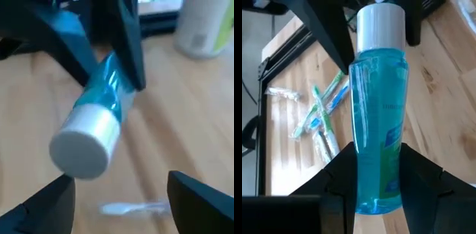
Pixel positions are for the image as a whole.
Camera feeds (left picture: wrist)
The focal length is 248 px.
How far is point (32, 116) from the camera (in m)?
0.421
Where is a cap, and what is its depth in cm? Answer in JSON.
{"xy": [85, 145], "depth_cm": 8.4}
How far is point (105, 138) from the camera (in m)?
0.085
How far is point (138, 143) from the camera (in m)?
0.381
